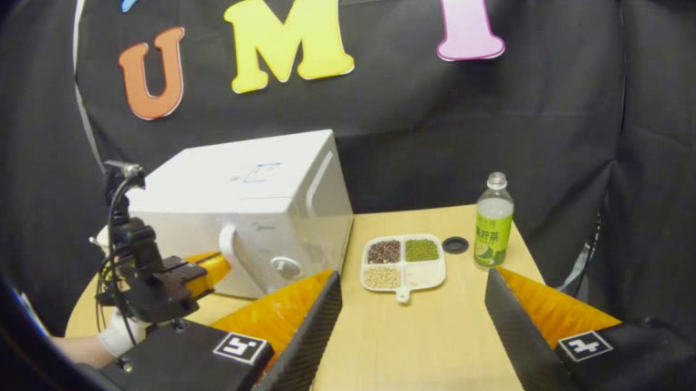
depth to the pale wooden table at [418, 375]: 33 cm.
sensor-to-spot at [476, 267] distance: 48 cm.
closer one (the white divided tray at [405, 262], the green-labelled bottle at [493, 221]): The green-labelled bottle.
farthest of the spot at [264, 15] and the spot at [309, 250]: The spot at [264, 15].
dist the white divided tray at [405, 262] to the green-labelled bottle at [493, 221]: 20 cm.
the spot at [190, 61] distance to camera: 69 cm.
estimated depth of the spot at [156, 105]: 78 cm.
